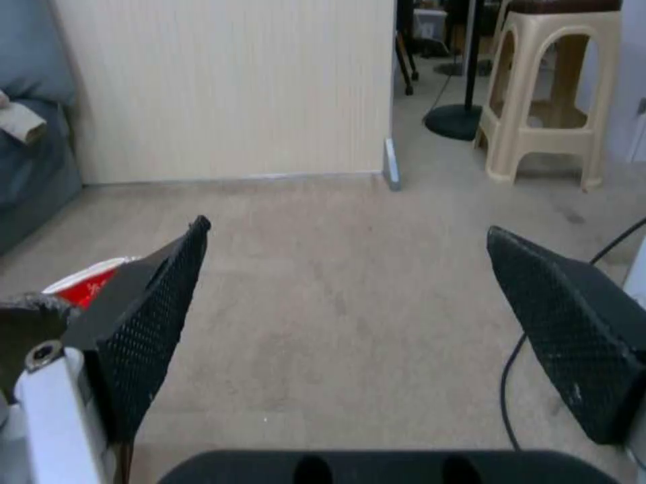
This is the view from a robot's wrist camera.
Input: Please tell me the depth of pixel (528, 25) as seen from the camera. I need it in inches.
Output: About 40.6 in.
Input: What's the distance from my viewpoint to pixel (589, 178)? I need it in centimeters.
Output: About 112.4 cm.
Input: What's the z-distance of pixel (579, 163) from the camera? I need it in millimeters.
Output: About 1292 mm.
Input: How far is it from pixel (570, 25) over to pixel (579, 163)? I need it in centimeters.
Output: About 48.7 cm.
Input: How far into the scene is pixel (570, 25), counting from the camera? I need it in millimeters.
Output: About 975 mm.
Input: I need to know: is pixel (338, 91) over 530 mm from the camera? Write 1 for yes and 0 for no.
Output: 1
